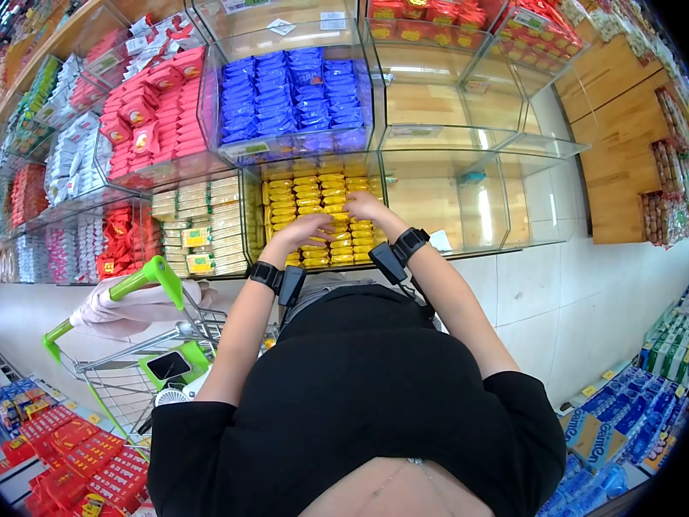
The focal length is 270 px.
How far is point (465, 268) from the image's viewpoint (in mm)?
1428

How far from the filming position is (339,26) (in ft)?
1.376

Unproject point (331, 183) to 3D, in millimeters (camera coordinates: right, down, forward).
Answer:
(-31, -190, 650)

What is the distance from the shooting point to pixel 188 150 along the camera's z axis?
0.402m

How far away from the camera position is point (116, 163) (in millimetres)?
392

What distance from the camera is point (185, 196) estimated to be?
55.2 centimetres

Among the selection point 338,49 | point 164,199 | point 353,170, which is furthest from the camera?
point 353,170

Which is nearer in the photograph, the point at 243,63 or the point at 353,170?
the point at 243,63

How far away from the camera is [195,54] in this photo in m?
0.328

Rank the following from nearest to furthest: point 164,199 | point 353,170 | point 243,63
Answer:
point 243,63 → point 164,199 → point 353,170

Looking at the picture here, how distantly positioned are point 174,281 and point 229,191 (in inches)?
11.07

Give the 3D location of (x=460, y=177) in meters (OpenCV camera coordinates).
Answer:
(0.365, -0.246, 0.739)

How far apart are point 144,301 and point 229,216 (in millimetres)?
271

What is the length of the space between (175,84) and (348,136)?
392 millimetres

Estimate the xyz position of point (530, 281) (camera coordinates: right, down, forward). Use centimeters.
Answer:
(109.6, 14.8, 126.4)

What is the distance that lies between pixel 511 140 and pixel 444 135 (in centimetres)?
30.2

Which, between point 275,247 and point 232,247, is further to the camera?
point 232,247

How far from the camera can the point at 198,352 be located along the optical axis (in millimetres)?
562

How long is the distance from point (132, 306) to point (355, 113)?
0.608 metres

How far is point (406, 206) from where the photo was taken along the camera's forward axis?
753 millimetres

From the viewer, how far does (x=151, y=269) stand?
0.323m

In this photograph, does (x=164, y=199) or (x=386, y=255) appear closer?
(x=386, y=255)

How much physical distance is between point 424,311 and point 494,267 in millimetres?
1129
